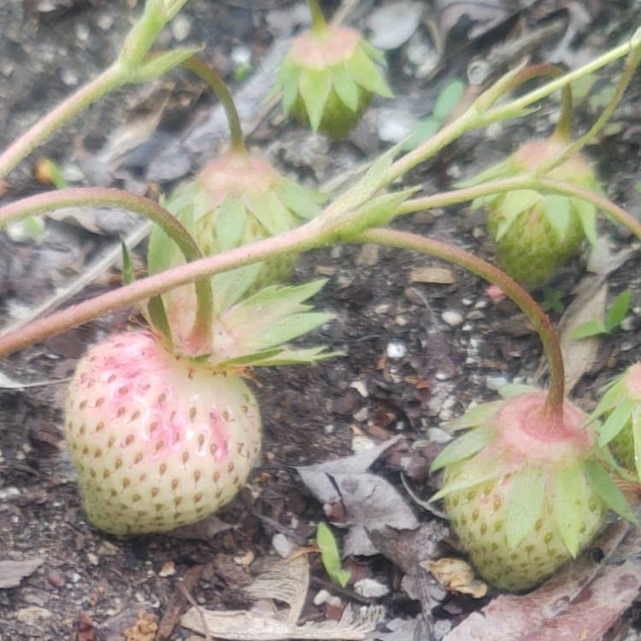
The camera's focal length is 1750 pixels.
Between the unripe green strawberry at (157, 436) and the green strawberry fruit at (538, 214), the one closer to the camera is the unripe green strawberry.
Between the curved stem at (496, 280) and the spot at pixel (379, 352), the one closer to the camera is the curved stem at (496, 280).
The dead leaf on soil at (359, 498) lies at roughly 263 millimetres from the camera.
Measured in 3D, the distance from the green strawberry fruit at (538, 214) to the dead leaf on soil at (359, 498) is 53 millimetres.
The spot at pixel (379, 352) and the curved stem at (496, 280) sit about 60 millimetres from each other.
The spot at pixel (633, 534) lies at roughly 256 millimetres from the camera.
